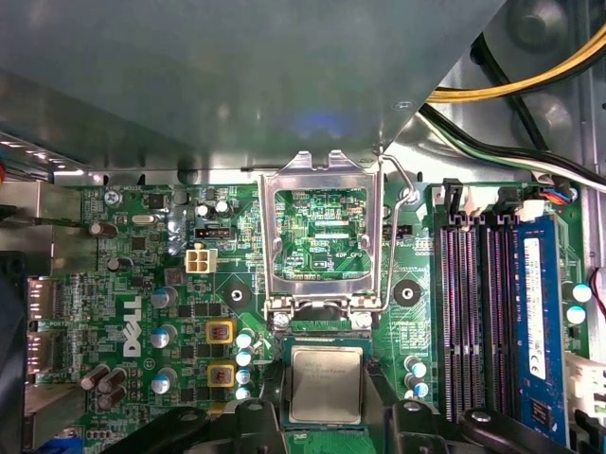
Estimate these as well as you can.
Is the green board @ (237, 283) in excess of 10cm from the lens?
yes
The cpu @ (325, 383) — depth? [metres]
It's about 0.156m away.
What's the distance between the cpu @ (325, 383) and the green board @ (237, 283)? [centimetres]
Straight line: 5.7cm.
